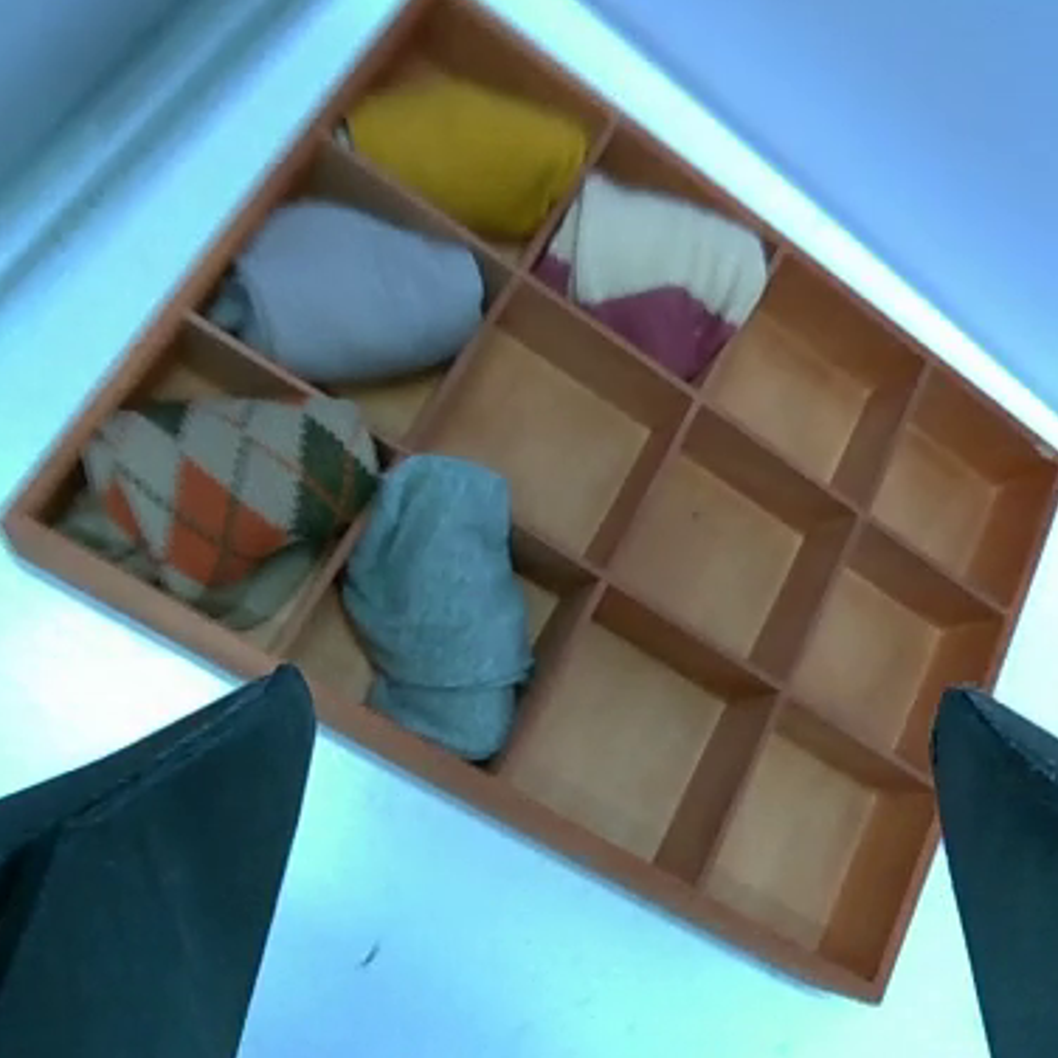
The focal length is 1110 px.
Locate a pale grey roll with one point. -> <347, 285>
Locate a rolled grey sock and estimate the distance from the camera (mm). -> <443, 603>, 369mm
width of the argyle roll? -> 76mm
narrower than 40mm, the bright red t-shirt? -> Can't see any bright red t-shirt
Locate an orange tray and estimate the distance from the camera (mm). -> <887, 944>, 425mm
